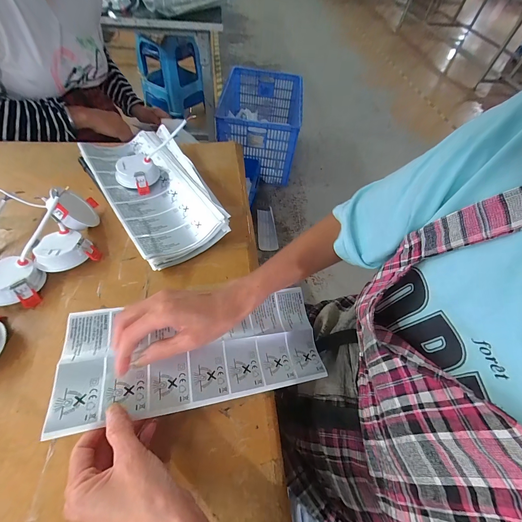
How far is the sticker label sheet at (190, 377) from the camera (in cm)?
31.0
